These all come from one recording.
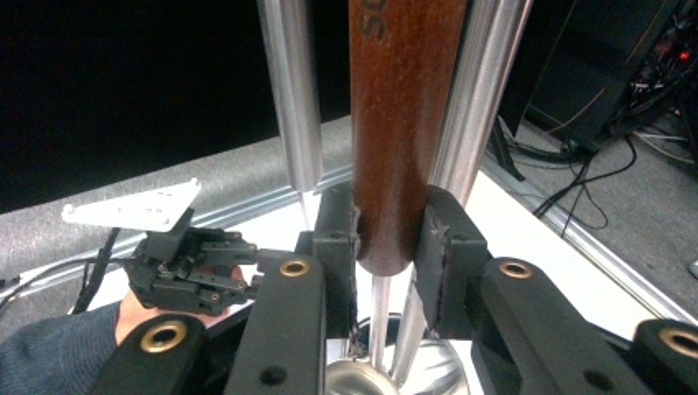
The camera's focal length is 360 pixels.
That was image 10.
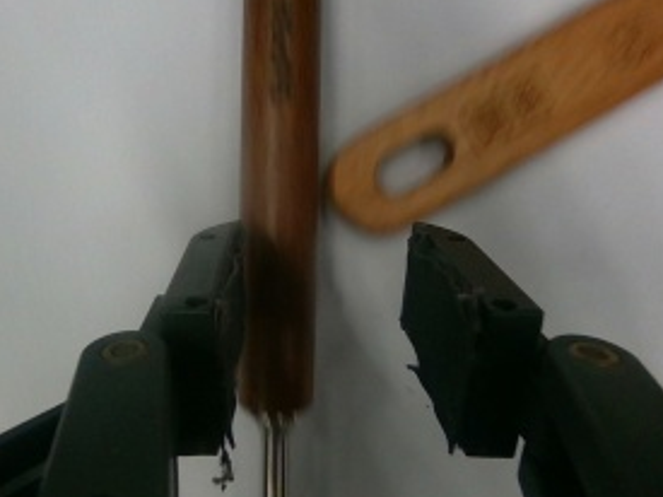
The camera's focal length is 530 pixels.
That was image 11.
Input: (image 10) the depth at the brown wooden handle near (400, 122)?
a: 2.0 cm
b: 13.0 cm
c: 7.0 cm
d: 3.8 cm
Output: c: 7.0 cm
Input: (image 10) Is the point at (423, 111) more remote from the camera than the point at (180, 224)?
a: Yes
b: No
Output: b: No
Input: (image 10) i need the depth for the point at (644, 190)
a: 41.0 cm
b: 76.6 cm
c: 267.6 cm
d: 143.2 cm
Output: d: 143.2 cm
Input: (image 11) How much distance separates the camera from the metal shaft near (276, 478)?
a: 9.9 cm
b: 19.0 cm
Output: a: 9.9 cm
